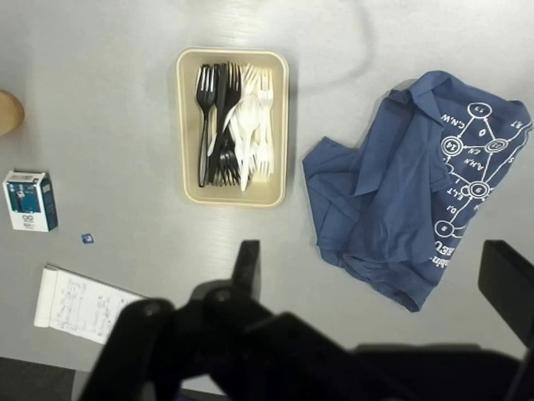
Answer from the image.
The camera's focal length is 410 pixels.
Is the small box @ (x=27, y=185) narrow enough for a 100 millimetres grip? Reply YES or NO.

YES

which way does the small box @ (x=27, y=185) need to move to get to the fabric @ (x=400, y=190)? left or right?

Right

